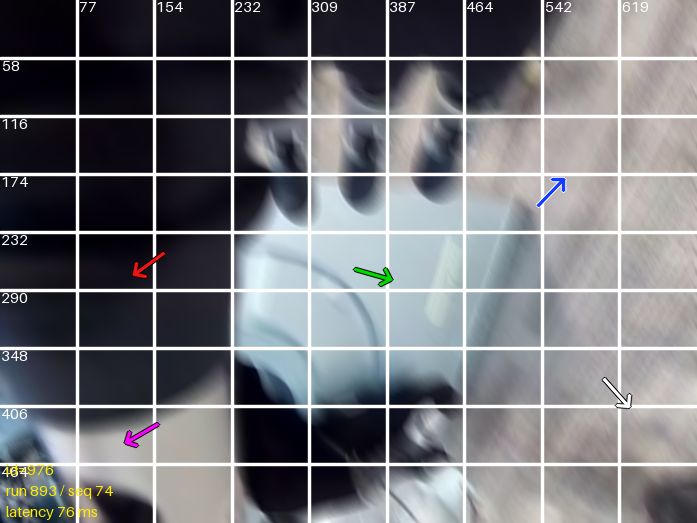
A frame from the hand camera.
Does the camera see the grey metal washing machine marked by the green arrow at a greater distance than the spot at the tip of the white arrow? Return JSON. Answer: {"estimate": false}
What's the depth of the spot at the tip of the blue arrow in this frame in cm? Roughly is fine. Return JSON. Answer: {"estimate_cm": 54}
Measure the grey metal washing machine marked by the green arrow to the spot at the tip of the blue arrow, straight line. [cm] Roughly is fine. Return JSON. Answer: {"estimate_cm": 26}
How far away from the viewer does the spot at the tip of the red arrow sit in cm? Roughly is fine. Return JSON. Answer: {"estimate_cm": 6}
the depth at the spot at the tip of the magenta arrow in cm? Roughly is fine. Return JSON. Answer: {"estimate_cm": 8}
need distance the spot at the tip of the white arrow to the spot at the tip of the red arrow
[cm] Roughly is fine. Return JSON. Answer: {"estimate_cm": 58}
